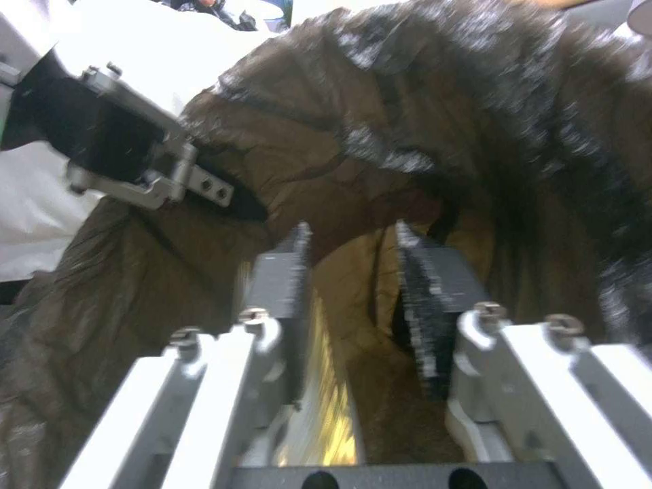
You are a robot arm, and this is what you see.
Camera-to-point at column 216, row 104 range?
19.3 cm

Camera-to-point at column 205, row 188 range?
20.3 cm

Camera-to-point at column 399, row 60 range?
17.1 cm

